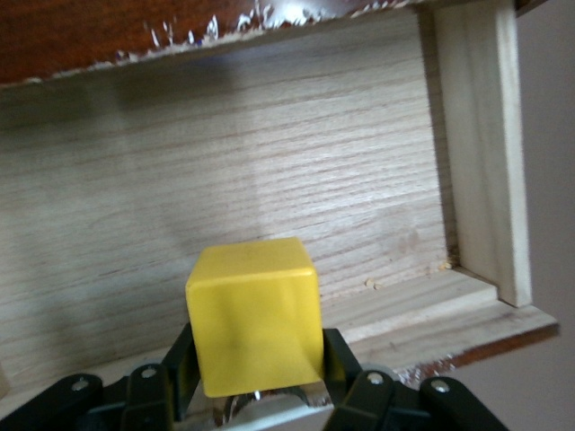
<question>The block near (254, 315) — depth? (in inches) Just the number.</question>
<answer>5.0</answer>
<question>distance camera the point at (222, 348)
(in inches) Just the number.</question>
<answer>5.0</answer>
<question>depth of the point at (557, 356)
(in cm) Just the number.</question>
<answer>29.1</answer>
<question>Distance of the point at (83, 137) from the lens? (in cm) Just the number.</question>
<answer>18.6</answer>
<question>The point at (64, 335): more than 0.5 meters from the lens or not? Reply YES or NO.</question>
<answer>NO.</answer>
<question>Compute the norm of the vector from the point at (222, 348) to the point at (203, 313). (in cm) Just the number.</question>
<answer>1.5</answer>
